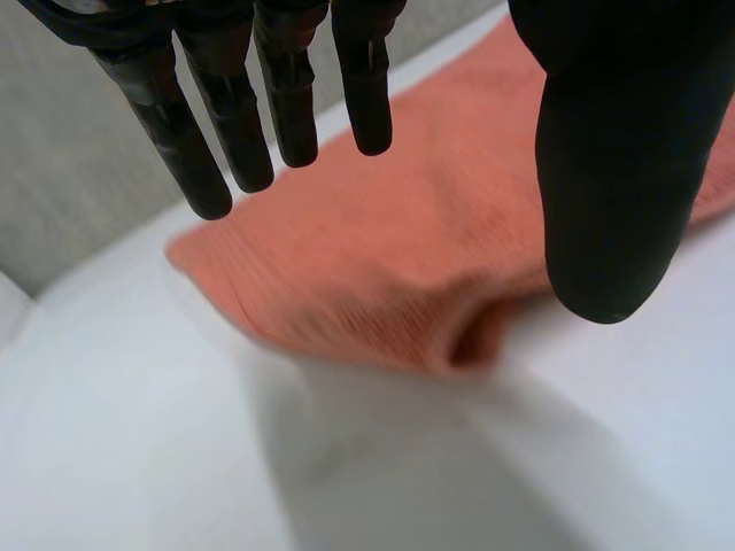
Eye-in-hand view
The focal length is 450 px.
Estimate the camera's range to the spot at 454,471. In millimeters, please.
193 mm from the camera.

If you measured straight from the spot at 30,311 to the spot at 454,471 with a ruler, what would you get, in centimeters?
Looks like 58.6 cm.

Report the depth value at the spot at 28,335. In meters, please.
Around 0.466 m.

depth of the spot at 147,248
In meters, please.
About 0.531 m from the camera.

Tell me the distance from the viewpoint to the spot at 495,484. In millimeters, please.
I'd say 183 mm.

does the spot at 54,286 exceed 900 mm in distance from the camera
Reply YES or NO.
NO.

